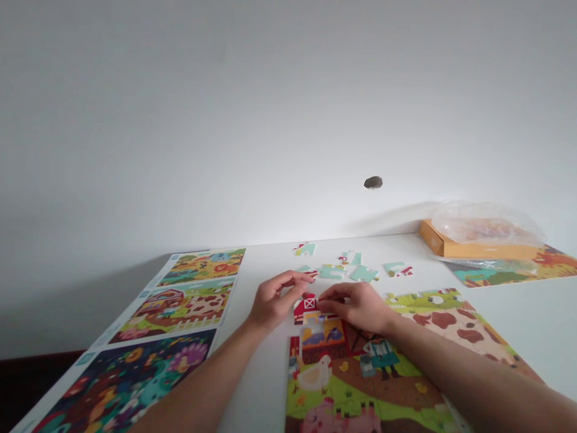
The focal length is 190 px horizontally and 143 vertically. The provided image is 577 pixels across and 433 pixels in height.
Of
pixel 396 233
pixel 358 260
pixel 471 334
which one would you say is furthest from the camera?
pixel 396 233

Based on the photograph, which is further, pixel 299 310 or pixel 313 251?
pixel 313 251

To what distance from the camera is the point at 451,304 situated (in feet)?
0.877

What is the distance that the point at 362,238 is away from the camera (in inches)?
19.76

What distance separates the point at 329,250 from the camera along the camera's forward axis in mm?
474

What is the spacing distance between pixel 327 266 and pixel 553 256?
538 millimetres

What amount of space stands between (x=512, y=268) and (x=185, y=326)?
0.643m

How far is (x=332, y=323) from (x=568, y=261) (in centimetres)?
55.4

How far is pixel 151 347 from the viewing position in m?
0.346

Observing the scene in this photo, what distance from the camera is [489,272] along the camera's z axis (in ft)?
0.996

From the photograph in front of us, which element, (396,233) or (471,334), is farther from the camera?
(396,233)

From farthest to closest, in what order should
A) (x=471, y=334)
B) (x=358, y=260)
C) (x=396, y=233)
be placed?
(x=396, y=233)
(x=358, y=260)
(x=471, y=334)

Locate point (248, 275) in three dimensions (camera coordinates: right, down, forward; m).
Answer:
(-0.079, 0.170, 0.446)

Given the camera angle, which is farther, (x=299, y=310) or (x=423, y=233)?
(x=423, y=233)

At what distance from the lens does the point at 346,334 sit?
0.276 meters

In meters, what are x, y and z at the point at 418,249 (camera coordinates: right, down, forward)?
(0.323, 0.114, 0.405)

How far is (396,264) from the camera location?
38.2cm

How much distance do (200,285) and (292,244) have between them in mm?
216

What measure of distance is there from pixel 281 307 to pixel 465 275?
14.55 inches

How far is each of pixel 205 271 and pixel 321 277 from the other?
0.858 ft

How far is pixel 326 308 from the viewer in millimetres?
290

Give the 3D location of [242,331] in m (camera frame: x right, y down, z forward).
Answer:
(-0.056, 0.203, 0.280)

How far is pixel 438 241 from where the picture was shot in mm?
360
